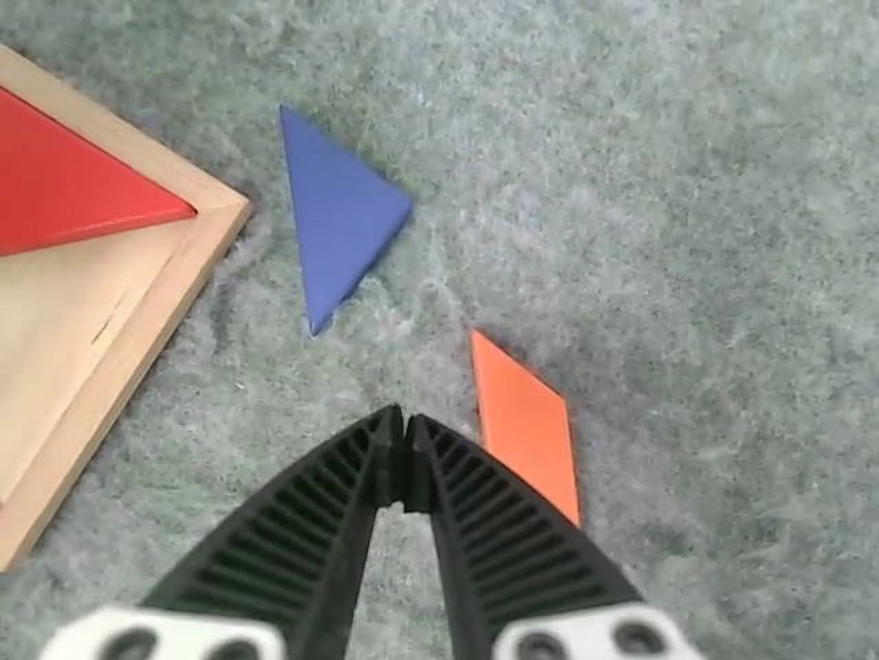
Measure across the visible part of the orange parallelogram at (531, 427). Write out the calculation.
True size ≈ 2.6 cm
Endpoints: (483, 434), (569, 423)
Apparent size = √((569 - 483)² + (434 - 423)²) = 87 px
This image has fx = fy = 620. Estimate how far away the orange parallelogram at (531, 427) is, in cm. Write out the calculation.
Distance = focal length · true size / apparent size = 620 · 2.6 / 87 = 18.5 cm
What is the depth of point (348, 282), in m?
0.179
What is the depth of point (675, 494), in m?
0.194
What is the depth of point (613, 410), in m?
0.193
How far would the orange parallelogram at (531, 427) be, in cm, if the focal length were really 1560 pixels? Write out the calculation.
Distance = focal length · true size / apparent size = 1560 · 2.6 / 87 = 46.6 cm
